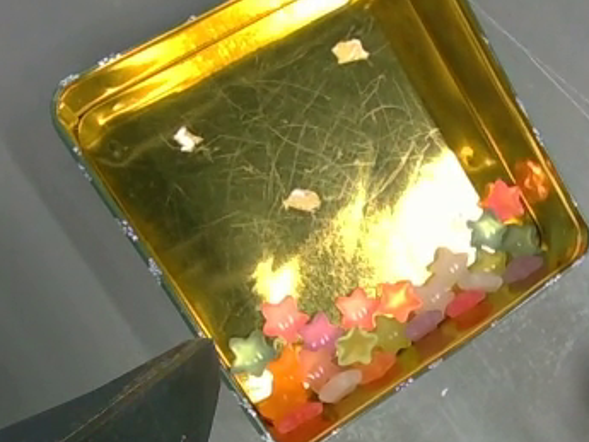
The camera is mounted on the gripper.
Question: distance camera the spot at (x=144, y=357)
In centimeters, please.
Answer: 31.3 cm.

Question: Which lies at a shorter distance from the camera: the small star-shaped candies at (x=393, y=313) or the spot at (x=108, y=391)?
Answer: The spot at (x=108, y=391).

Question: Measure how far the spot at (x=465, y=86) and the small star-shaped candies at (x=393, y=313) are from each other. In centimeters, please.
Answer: 11.6 cm.

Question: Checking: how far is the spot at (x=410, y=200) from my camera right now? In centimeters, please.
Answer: 32.5 cm.

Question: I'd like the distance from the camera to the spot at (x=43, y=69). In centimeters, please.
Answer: 31.5 cm.

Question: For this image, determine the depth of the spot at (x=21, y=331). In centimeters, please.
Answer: 30.7 cm.

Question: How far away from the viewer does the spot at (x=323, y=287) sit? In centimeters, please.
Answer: 31.7 cm.

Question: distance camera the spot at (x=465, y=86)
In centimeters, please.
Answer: 32.2 cm.

